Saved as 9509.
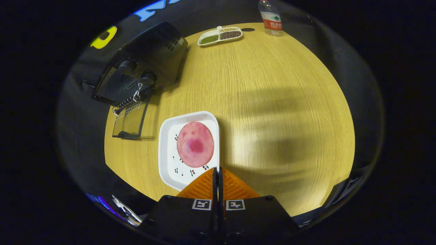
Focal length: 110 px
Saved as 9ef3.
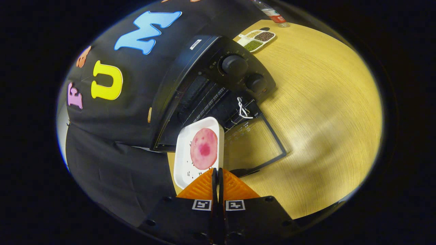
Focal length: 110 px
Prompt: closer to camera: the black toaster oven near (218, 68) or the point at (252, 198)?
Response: The point at (252, 198) is closer to the camera.

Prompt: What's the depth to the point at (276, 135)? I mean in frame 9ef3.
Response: 20.3 cm.

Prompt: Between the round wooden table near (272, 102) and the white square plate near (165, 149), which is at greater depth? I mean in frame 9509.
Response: That would be the white square plate.

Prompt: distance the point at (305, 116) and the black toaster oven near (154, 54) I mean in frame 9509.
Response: Just about 33.3 cm.

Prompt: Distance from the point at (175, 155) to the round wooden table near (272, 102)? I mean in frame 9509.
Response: Just about 21.0 cm.

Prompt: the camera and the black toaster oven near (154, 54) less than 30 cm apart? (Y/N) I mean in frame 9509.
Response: Y

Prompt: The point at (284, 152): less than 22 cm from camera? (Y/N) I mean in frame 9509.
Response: Y

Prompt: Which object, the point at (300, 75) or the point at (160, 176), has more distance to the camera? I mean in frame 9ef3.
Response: The point at (160, 176), it's more distant.

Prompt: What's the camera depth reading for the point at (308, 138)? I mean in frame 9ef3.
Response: Its depth is about 15.1 cm.

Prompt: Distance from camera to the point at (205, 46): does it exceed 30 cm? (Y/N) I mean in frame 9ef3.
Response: N

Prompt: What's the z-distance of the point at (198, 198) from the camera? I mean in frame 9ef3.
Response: Close to 7.2 cm.

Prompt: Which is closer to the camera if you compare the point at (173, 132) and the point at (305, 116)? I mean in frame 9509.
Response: The point at (305, 116) is nearer the lens.

